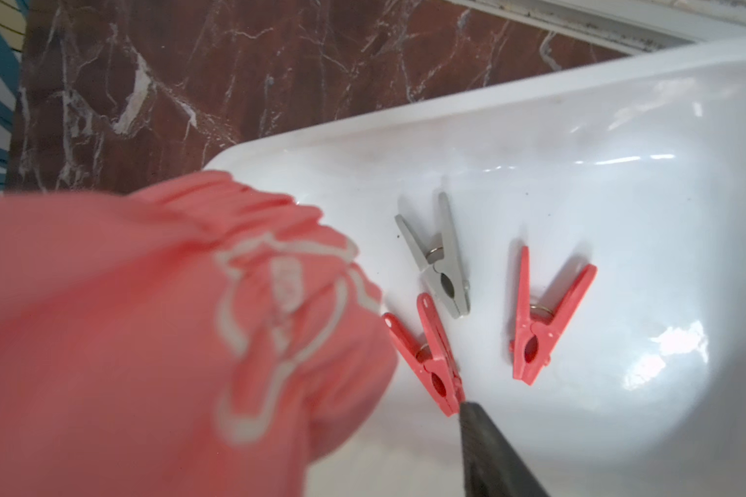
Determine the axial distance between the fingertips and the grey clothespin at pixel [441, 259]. 77 mm
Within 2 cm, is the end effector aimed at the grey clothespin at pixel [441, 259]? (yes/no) No
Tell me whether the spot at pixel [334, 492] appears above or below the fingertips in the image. Below
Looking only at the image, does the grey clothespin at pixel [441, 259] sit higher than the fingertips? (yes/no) Yes
